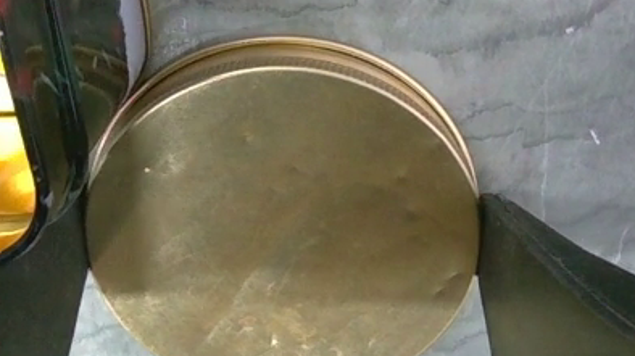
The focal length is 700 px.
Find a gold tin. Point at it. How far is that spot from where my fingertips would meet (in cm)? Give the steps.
Where the fingertips would meet: pixel (283, 207), depth: about 14.9 cm
Gold tin: pixel (281, 219), depth: about 14.0 cm
Ahead = object depth - fingertip depth = 14.0 - 14.9 = -0.9 cm
Right of the fingertips: about 0.0 cm
Down from the fingertips: about 0.1 cm
Straight-line distance = sqrt(ahead^2 + right^2 + down^2) = sqrt((-0.9)^2 + 0.0^2 + 0.1^2) = 0.9 cm
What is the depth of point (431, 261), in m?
0.144
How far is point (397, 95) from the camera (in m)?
0.133
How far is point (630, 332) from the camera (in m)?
0.077
